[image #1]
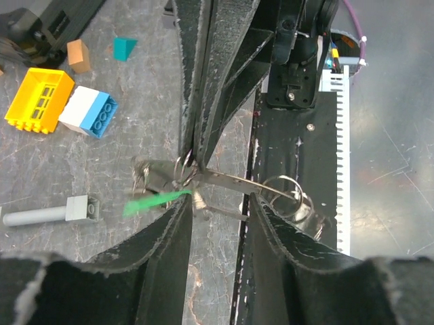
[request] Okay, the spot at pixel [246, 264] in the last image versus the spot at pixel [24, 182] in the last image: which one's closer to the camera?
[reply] the spot at pixel [246, 264] in the last image
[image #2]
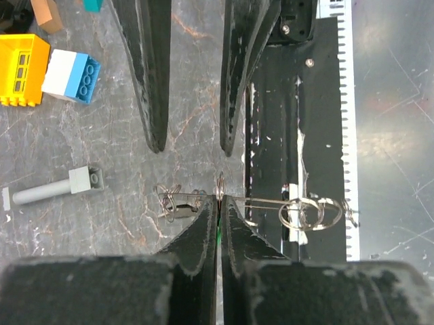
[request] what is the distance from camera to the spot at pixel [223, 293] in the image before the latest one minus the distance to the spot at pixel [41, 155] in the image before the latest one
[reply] around -10.7 centimetres
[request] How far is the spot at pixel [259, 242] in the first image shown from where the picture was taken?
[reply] around 10.5 centimetres
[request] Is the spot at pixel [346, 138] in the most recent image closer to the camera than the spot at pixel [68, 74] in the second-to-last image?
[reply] yes
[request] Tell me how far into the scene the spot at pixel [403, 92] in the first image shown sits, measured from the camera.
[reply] around 40.9 centimetres
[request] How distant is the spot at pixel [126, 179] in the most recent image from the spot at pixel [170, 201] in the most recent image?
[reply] around 7.2 centimetres
